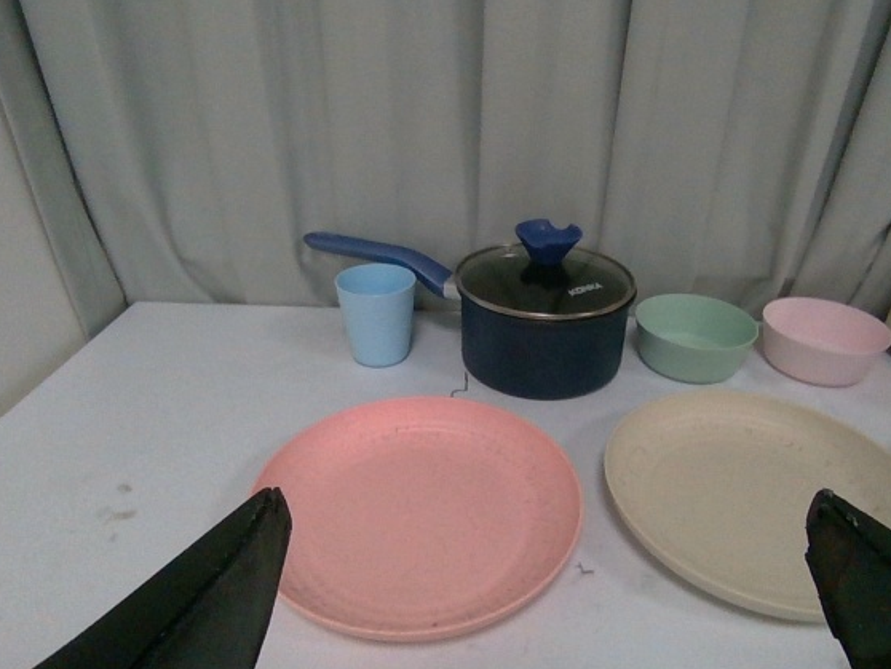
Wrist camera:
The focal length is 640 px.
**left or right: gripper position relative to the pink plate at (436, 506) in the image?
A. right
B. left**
A

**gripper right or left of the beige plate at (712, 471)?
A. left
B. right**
A

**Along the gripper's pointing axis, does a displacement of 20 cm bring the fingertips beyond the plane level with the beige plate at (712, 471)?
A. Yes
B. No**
B

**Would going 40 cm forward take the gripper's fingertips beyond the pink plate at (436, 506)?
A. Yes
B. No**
A

